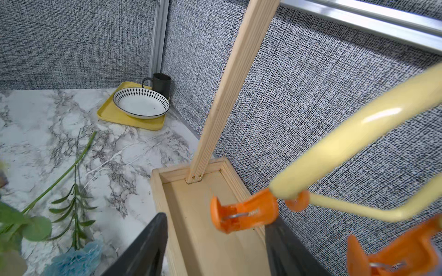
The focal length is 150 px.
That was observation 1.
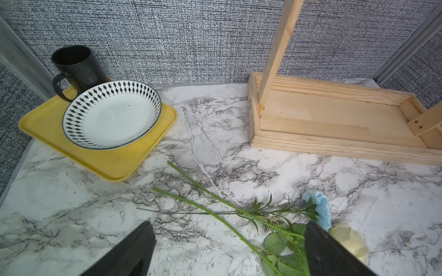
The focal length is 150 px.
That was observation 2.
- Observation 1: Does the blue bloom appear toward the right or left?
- Left.
